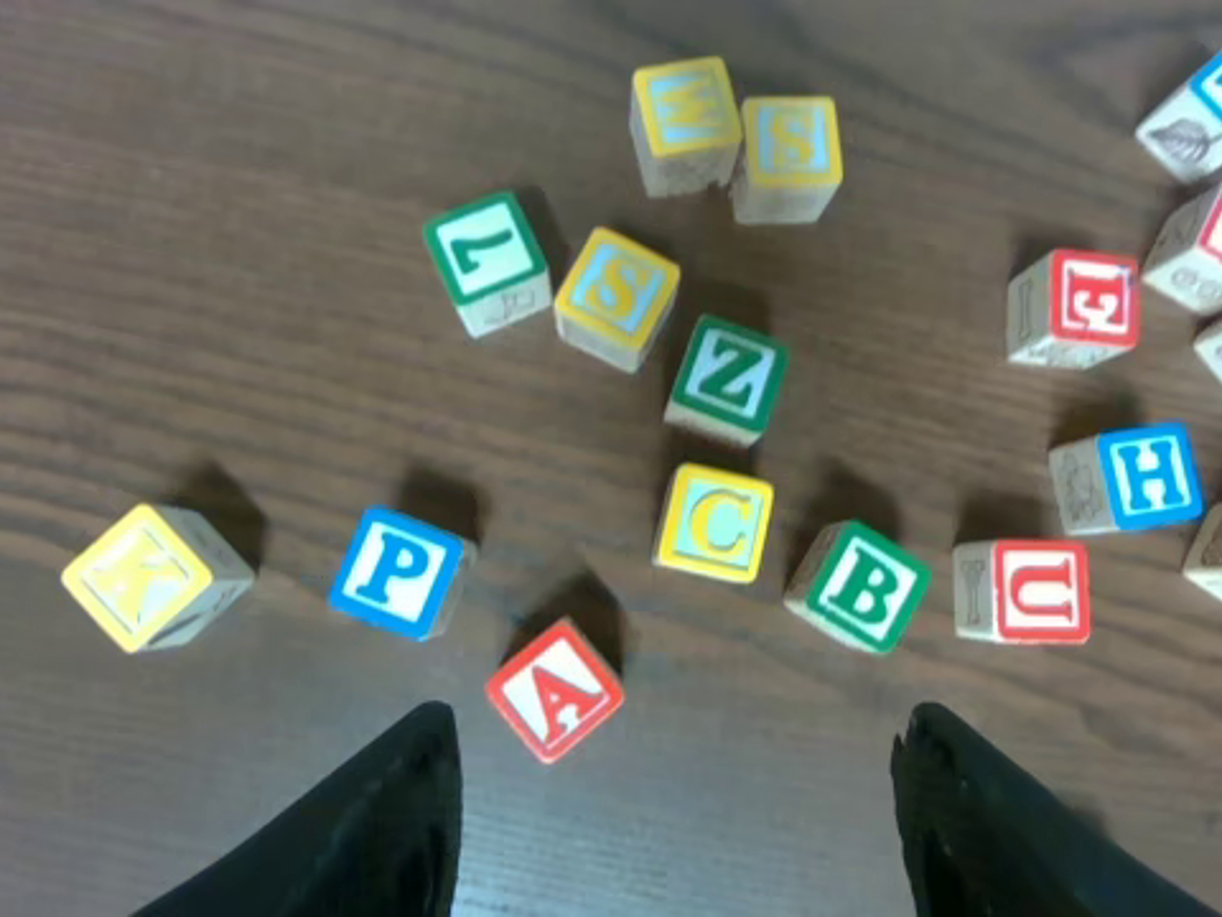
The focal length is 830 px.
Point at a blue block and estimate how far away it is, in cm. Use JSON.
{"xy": [1151, 472], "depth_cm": 25.7}
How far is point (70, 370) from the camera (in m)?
0.264
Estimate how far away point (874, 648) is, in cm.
24.2
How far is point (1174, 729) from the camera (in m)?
0.276
